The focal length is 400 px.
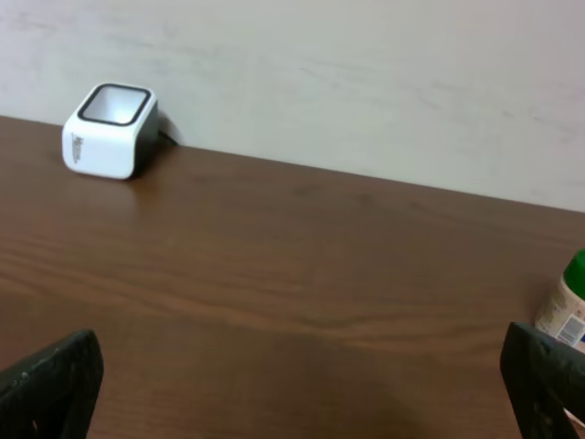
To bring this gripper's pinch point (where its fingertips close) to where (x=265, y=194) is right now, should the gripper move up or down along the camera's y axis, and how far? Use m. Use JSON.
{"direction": "up", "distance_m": 0.067}

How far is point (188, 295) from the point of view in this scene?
34.3cm

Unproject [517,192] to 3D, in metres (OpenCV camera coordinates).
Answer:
(0.353, -0.043, 0.613)

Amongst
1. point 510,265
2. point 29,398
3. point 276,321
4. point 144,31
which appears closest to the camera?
point 29,398

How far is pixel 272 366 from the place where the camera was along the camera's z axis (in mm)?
295

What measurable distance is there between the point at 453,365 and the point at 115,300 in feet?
0.93

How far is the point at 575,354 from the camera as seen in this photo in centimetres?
7.2

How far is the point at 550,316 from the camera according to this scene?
0.36 meters

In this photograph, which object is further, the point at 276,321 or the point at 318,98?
the point at 318,98

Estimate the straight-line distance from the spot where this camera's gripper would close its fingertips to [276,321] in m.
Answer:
0.24

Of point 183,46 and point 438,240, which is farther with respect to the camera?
point 183,46

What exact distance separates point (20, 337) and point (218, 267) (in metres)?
0.16

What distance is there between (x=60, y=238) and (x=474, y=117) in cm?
54.3

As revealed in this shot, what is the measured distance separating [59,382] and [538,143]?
0.66 meters

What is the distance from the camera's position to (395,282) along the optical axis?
40.1 centimetres

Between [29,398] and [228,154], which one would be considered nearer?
[29,398]

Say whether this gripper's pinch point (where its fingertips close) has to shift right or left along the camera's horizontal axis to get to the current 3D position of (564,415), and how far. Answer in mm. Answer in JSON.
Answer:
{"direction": "right", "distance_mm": 54}

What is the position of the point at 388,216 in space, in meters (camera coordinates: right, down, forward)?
(0.124, -0.004, 0.512)

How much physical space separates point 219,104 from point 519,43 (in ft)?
1.36

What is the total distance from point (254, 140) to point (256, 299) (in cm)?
31.1

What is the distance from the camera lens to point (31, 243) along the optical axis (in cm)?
36.9

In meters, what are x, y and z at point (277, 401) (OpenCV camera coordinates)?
(-0.010, 0.125, 0.271)

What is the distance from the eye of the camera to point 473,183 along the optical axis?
609mm

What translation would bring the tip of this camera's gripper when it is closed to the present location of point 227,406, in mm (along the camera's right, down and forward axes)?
(-44, 90, 168)

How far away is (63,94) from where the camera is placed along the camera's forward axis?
58.3 centimetres

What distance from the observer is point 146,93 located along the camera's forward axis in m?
0.52

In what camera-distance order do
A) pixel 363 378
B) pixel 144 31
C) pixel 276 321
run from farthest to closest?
pixel 144 31 > pixel 276 321 > pixel 363 378
